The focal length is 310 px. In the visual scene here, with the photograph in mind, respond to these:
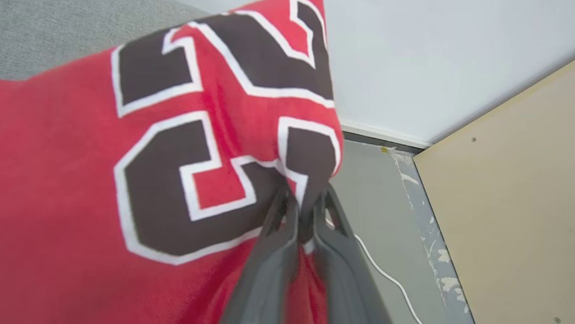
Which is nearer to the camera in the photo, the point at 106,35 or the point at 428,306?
the point at 106,35

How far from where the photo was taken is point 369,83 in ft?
2.272

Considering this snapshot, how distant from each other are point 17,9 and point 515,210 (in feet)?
3.196

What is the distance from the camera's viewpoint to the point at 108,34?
0.258 m

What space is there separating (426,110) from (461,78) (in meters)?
0.127

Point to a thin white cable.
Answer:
(403, 296)

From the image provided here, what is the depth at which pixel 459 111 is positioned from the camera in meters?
0.844

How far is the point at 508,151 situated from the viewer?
30.84 inches

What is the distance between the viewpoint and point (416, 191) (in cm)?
97.2

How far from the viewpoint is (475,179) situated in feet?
2.804

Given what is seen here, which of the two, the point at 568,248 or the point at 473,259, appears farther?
the point at 473,259

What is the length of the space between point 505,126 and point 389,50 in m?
0.455

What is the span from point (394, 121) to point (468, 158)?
0.268m

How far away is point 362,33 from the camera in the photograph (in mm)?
573

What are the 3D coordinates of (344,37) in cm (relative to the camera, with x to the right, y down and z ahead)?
(10.8, -23.2, 57.8)

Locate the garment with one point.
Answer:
(71, 184)

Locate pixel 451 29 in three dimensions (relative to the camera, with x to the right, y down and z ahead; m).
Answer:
(0.320, -0.261, 0.583)

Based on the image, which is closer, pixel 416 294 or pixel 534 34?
pixel 534 34

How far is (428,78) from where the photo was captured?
0.701m
